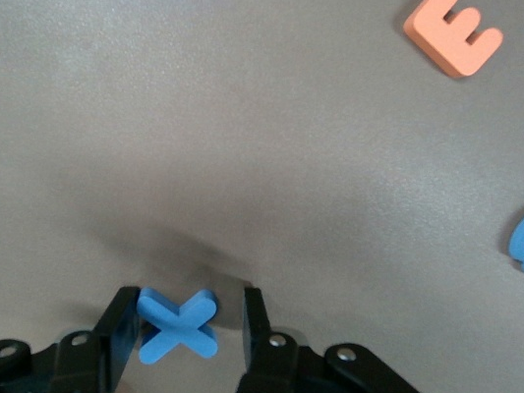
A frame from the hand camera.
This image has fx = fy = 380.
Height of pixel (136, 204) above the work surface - 0.0 cm
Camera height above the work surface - 14.8 cm
